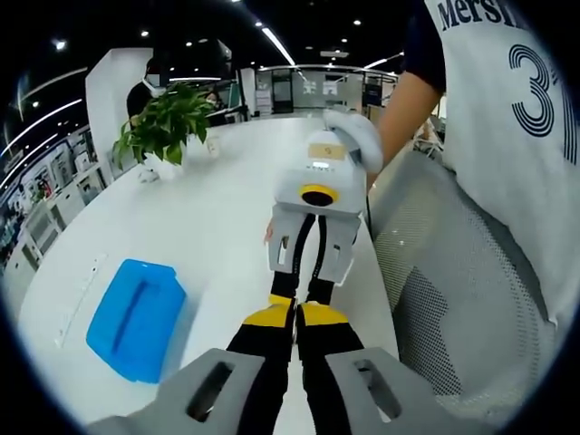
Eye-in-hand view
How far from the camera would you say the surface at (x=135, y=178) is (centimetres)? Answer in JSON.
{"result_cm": 67.8}
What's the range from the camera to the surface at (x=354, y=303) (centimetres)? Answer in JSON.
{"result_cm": 22.2}
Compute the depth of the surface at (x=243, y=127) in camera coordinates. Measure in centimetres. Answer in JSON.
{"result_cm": 134.9}
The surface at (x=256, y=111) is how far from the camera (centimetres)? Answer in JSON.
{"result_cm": 564.3}
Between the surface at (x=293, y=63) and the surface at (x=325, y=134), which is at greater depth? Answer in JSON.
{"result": "surface at (x=293, y=63)"}
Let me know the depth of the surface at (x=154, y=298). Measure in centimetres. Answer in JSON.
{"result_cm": 22.1}
